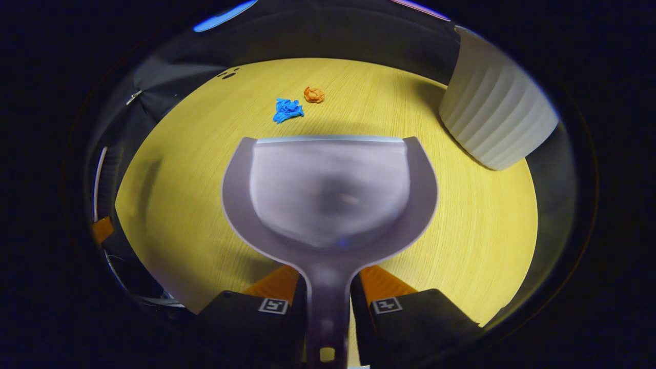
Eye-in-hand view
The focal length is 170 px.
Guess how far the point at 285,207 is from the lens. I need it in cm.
15.9

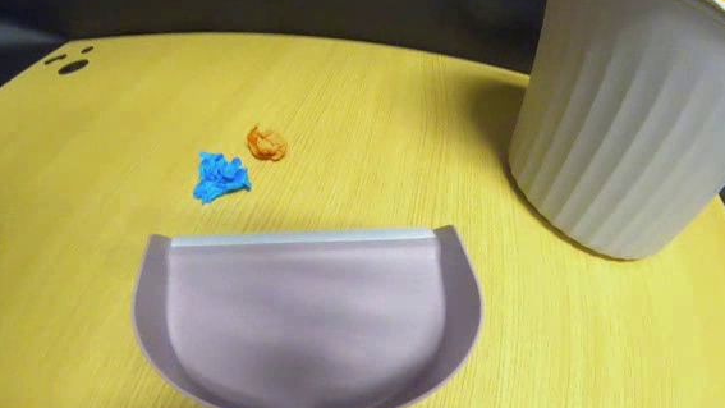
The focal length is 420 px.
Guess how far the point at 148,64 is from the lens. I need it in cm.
49.6

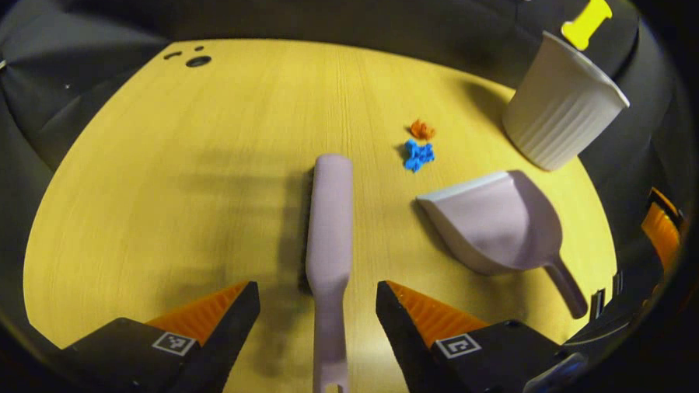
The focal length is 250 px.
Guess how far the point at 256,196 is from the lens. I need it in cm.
24.4

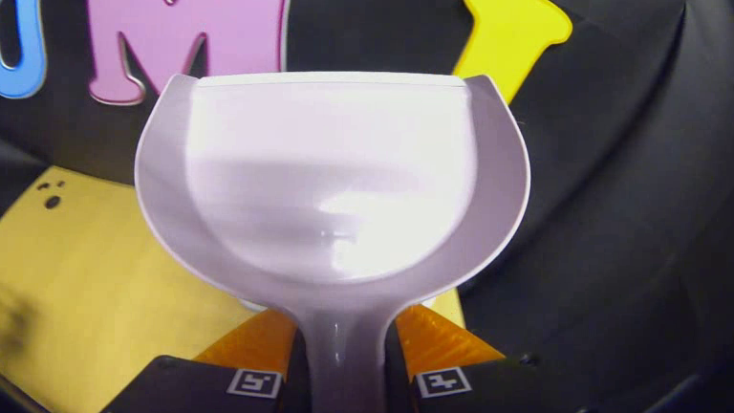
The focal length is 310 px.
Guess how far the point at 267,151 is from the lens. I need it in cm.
17.3

